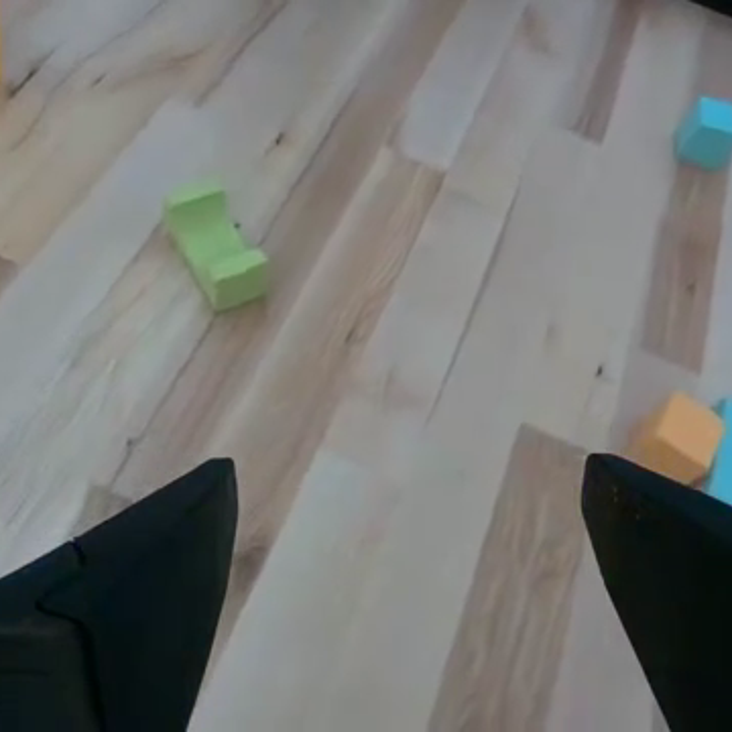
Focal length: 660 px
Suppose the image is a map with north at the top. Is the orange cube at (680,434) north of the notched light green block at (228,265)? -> no
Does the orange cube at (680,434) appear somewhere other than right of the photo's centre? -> no
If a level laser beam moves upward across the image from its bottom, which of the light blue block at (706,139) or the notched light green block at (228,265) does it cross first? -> the notched light green block
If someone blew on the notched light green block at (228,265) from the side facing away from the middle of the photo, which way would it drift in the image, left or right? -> right
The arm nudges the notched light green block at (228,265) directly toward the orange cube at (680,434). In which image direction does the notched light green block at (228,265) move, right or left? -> right
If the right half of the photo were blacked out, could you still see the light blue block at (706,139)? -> no
